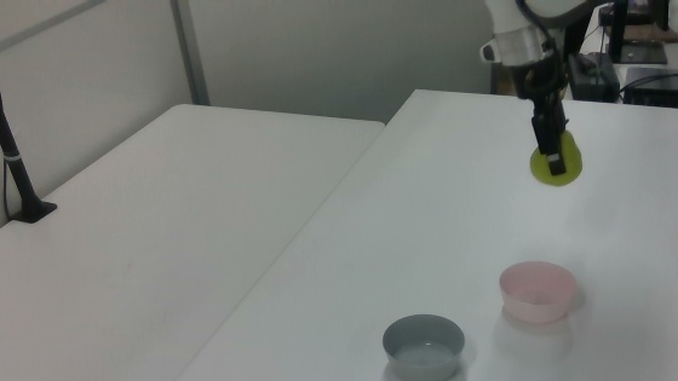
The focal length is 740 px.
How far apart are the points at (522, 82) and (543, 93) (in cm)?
3.3
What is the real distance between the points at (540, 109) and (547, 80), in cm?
4.2
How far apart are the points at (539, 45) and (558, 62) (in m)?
0.047
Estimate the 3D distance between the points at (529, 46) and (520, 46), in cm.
1.3
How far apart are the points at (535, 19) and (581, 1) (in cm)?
6.0
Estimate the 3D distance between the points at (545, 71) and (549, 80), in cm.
1.3
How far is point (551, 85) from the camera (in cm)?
104.9
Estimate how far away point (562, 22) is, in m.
0.904
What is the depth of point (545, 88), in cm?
105.0
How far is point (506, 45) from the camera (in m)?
1.033
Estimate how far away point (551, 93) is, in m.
1.054
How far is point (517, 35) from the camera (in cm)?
101.4
